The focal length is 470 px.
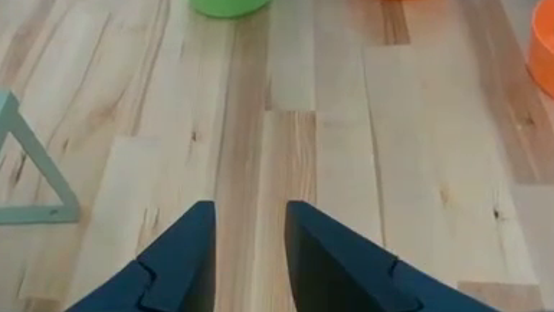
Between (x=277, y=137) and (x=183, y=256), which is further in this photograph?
(x=277, y=137)

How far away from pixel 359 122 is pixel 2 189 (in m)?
0.310

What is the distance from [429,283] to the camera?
71mm

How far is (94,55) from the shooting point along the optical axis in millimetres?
471

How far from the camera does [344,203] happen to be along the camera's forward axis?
35.6 centimetres

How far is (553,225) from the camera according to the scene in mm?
342

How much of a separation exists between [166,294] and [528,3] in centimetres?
51.7

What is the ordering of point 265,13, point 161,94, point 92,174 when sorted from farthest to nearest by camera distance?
point 265,13 → point 161,94 → point 92,174

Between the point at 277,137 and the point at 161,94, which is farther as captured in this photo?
the point at 161,94

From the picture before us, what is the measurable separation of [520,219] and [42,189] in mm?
365

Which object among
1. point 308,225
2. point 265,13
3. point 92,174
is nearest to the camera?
point 308,225

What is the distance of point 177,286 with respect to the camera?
0.214ft

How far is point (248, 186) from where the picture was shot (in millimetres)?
368

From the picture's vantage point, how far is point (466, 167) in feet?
1.218

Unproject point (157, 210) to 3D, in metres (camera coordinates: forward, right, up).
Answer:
(0.357, -0.094, -0.043)

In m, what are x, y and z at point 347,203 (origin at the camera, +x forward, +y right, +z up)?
(0.356, 0.050, -0.035)

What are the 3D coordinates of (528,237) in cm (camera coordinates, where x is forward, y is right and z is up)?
(33.6, 16.5, -5.4)

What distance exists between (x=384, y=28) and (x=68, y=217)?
34.1cm

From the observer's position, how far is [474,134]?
38.8 cm

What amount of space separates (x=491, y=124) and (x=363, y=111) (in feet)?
0.322

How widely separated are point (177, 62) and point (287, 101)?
122mm

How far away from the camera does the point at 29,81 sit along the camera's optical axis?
17.80 inches
